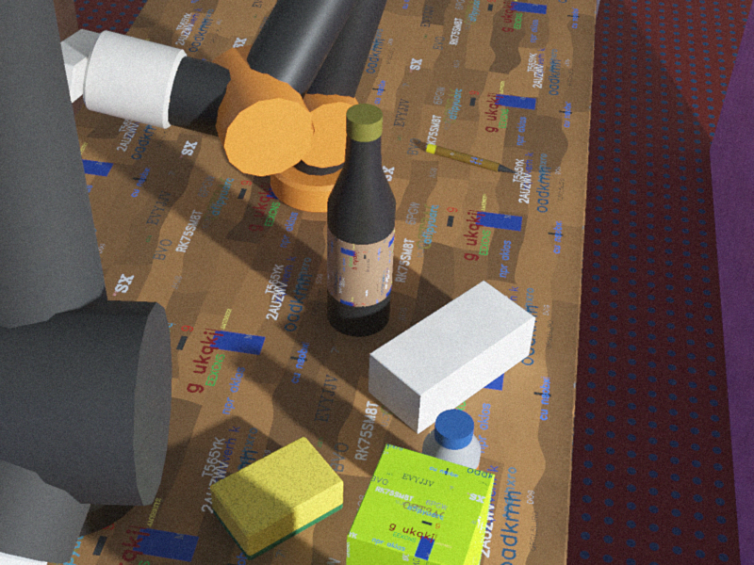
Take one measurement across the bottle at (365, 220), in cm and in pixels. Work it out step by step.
True size ≈ 5.8 cm
Opposite edges: (327, 220), (394, 220)
Size in the image = 394 - 327 = 67 px
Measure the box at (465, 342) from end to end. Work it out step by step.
True size ≈ 15.1 cm
Opposite edges: (382, 402), (517, 306)
Size in the image = √((517 - 382)² + (402 - 306)²) = 166 px
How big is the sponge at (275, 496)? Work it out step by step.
True size ≈ 9.5 cm
Opposite edges: (223, 527), (329, 466)
Size in the image = √((329 - 223)² + (527 - 466)²) = 122 px
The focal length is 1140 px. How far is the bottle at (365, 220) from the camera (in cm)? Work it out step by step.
Distance from the camera = focal length × true size / size in the image = 1140 × 5.8 / 67 = 98.7 cm
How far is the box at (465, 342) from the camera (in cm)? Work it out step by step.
Distance from the camera = focal length × true size / size in the image = 1140 × 15.1 / 166 = 103.7 cm
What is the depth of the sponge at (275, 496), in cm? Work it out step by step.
Distance from the camera = focal length × true size / size in the image = 1140 × 9.5 / 122 = 88.8 cm
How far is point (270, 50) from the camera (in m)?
0.96
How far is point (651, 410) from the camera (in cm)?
198.4
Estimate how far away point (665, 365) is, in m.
2.06
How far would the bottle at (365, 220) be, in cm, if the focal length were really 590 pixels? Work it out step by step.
Distance from the camera = focal length × true size / size in the image = 590 × 5.8 / 67 = 51.1 cm
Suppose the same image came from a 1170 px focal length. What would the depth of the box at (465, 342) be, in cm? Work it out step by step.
Distance from the camera = focal length × true size / size in the image = 1170 × 15.1 / 166 = 106.4 cm
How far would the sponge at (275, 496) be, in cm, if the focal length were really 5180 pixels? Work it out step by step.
Distance from the camera = focal length × true size / size in the image = 5180 × 9.5 / 122 = 403.4 cm
